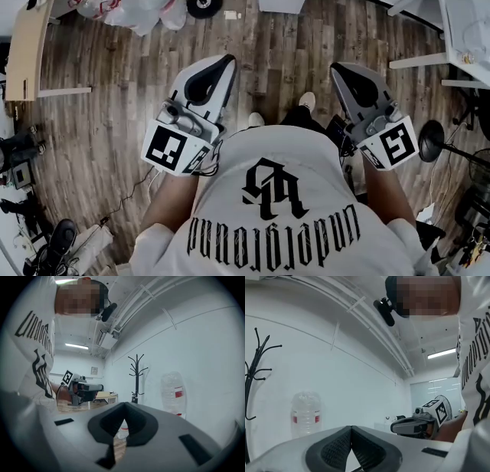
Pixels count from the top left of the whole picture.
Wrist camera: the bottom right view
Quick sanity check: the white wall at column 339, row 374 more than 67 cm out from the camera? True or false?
True
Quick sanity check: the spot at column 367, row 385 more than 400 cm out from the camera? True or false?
False
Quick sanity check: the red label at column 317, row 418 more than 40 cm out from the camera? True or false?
True
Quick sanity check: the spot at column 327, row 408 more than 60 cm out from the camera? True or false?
True
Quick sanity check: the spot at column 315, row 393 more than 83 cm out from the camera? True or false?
False
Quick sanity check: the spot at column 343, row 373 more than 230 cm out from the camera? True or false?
False
